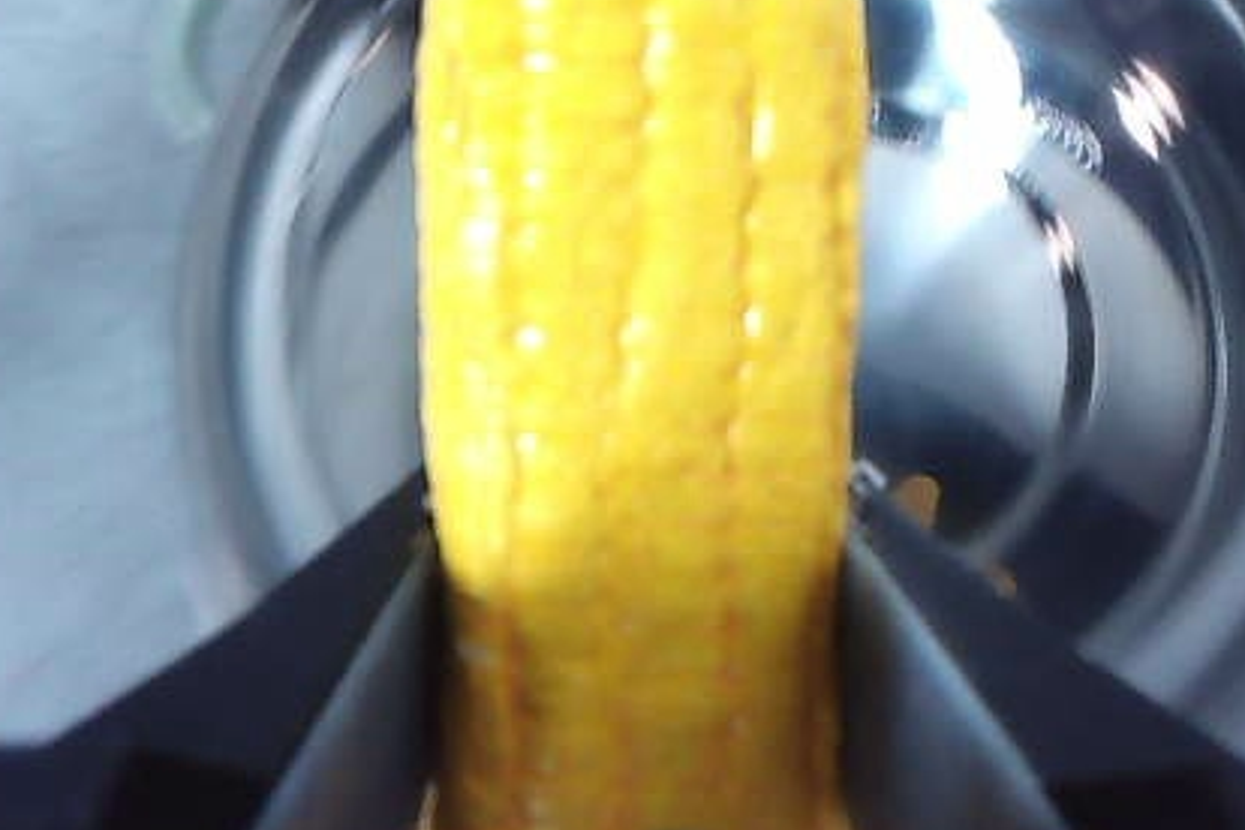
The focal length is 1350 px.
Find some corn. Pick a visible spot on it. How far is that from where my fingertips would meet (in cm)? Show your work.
Where the fingertips would meet: at (666, 561), depth: about 12.3 cm
Corn: at (642, 58), depth: about 10.0 cm
Forward = object depth - fingertip depth = 10.0 - 12.3 = -2.3 cm
Right of the fingertips: about -0.2 cm
Down from the fingertips: about -4.3 cm
Total distance = sqrt(forward^2 + right^2 + down^2) = sqrt((-2.3)^2 + (-0.2)^2 + (-4.3)^2) = 4.9 cm
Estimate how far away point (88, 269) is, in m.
0.450
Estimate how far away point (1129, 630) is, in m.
0.238
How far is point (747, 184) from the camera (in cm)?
10.1
